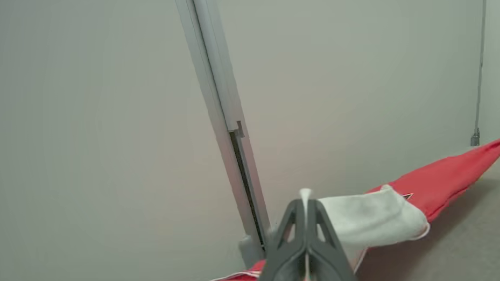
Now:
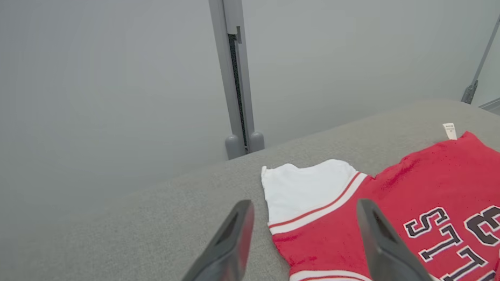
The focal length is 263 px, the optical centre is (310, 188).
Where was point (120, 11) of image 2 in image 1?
[109, 126]
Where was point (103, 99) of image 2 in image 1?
[91, 226]
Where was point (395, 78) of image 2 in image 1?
[403, 141]
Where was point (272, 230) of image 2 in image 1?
out of view
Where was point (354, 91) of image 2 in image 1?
[367, 162]
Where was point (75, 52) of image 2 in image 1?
[57, 177]
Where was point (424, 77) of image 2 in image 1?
[430, 135]
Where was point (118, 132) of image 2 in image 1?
[111, 261]
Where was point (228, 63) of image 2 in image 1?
[232, 160]
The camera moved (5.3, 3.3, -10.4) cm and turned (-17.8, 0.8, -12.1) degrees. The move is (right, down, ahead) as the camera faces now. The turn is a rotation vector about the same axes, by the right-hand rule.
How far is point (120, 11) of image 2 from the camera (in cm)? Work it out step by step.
In image 1: (109, 126)
Lens distortion: too large to triangulate
Estimated depth ≈ 45.2 cm
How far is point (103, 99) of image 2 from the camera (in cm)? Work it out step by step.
In image 1: (91, 226)
Lens distortion: too large to triangulate
Estimated depth ≈ 51.4 cm
